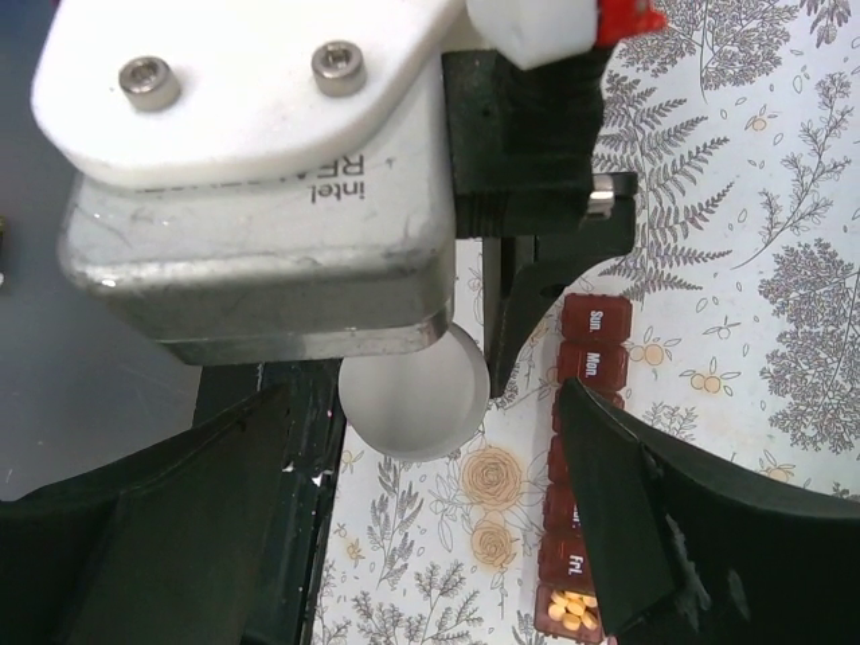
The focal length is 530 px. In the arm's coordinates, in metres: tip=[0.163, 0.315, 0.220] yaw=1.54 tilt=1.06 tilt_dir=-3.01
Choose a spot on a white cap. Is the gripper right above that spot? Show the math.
White cap: pixel (417, 406)
Going straight down, the gripper lands at: (425, 396)
Offset right in the picture: about -0.003 m
Offset up in the picture: about -0.002 m
Picture right, in the arm's axes = (cos(yaw), sin(yaw)) = (cos(1.54), sin(1.54)) = (0.031, 1.000)
Picture up, in the arm's axes = (-sin(yaw), cos(yaw)) = (-1.000, 0.031)
Move = offset right * picture right + offset up * picture up = -0.003 * (0.031, 1.000) + (-0.002) * (-1.000, 0.031) = (0.002, -0.003) m
Target = tip + move = (0.163, 0.315) + (0.002, -0.003) = (0.165, 0.312) m
Distance to move = sqrt(0.002^2 + (-0.003)^2) = 0.004 m
Lined up (within 0.02 m)? 0.004 < 0.02, so yes
